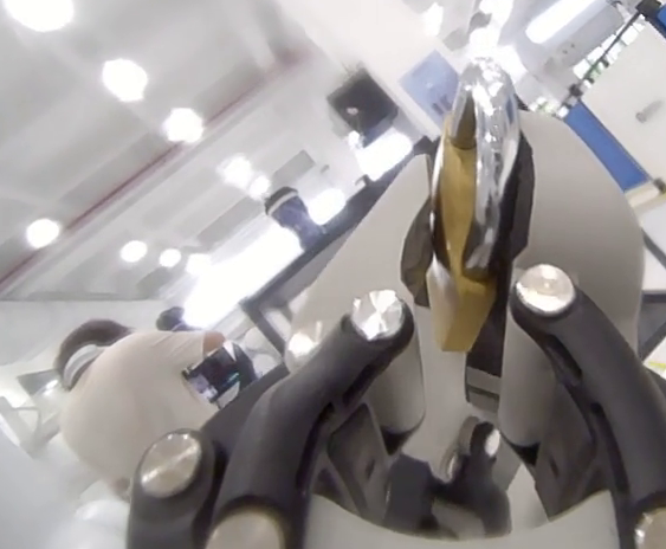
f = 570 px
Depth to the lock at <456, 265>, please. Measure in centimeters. About 11.8 centimeters.
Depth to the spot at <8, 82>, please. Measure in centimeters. About 313.5 centimeters.
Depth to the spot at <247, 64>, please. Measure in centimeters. About 414.4 centimeters.
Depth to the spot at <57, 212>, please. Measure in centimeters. About 447.9 centimeters.
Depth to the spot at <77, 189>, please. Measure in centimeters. About 437.0 centimeters.
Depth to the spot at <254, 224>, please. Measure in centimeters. About 577.7 centimeters.
